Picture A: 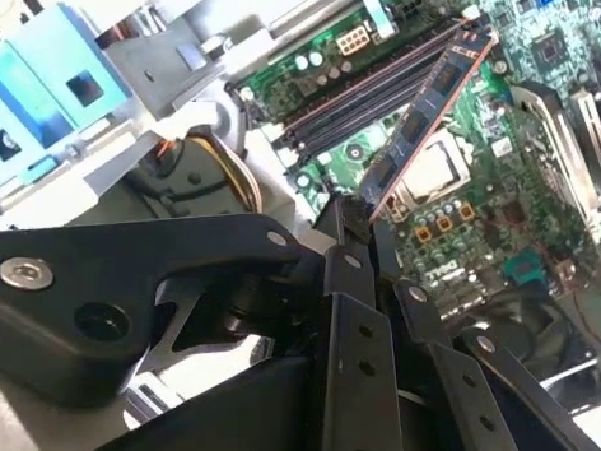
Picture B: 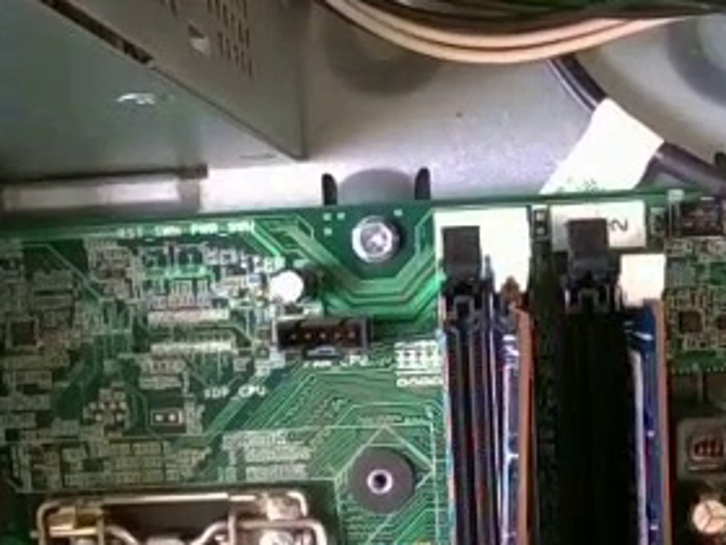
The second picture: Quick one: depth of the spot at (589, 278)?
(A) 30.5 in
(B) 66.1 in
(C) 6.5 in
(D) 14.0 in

(C)

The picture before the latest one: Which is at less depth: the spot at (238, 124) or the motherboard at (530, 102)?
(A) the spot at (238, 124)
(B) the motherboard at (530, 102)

(B)

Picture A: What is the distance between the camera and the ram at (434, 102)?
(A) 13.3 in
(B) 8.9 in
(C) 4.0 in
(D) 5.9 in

(D)

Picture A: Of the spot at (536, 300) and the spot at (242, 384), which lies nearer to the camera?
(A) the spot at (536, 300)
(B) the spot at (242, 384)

(B)

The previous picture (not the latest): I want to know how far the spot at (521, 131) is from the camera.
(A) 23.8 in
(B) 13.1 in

(B)

